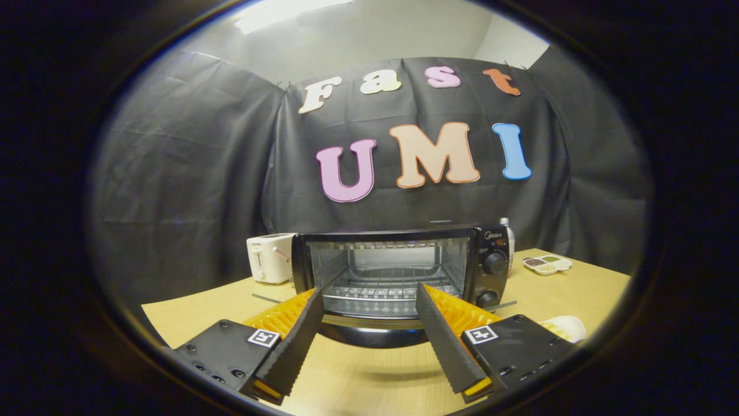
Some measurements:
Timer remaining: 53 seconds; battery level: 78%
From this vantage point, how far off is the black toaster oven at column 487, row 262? ~228 millimetres
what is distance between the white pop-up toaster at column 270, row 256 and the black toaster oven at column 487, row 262 ~562 millimetres
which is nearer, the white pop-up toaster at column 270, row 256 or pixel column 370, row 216 the white pop-up toaster at column 270, row 256
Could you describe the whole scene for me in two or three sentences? A fisheye view shows a gripper with two black and yellow fingers reaching toward a toaster oven on a light wooden table. A white toaster, a bottle and a small divided tray are also on the table. Behind it all, black cloth is hung up with colorful letters spelling "Fast UMI".
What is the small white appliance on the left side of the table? It is a toaster.
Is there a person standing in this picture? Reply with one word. No
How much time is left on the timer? 53 seconds
